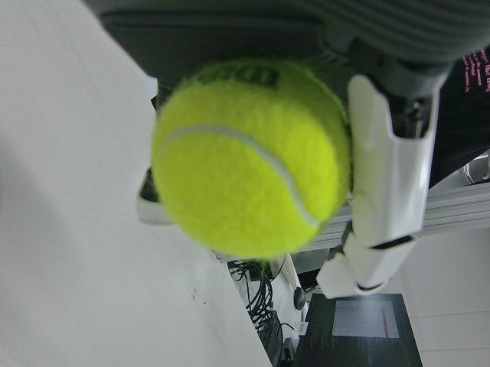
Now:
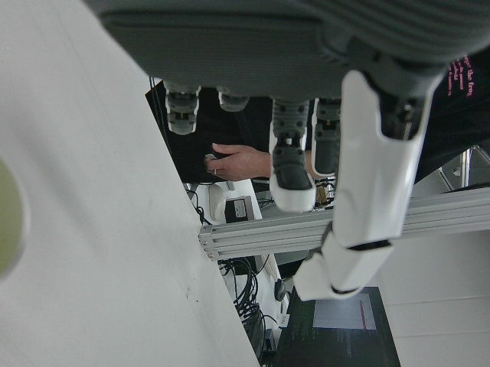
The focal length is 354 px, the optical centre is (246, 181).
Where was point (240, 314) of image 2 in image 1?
[254, 320]
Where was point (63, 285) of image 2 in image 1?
[56, 278]
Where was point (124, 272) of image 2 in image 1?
[124, 269]
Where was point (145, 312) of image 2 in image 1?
[147, 311]
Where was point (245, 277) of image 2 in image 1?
[259, 282]
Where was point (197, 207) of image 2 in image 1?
hidden
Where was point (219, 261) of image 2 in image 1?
[229, 264]
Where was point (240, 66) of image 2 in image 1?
moved
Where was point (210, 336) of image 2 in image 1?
[219, 340]
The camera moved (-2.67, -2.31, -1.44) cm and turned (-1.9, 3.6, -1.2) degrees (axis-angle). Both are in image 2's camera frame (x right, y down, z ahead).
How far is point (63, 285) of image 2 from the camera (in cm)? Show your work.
In image 1: (56, 278)
Lens distortion: small
With the camera's turn undone = (56, 278) rotated by (1.9, -3.6, 1.2) degrees = (26, 264)
Disparity in x = 26 - 63 = -37 px
Pixels from centre = 26 - 246 = -220 px
Depth = (focal length × move right - pixels from centre × move ahead) / disparity = (354 × (-2.67) - (-220) × (-1.44)) / (-37) = (-945.18 - 316.8) / (-37) = -1261.98 / (-37) = 34.1 cm
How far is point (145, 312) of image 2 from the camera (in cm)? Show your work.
In image 1: (147, 311)
Lens distortion: small
With the camera's turn undone = (147, 311) rotated by (1.9, -3.6, 1.2) degrees = (121, 298)
Disparity in x = 121 - 145 = -24 px
Pixels from centre = 121 - 246 = -125 px
Depth = (focal length × move right - pixels from centre × move ahead) / disparity = (354 × (-2.67) - (-125) × (-1.44)) / (-24) = (-945.18 - 180) / (-24) = -1125.18 / (-24) = 46.9 cm
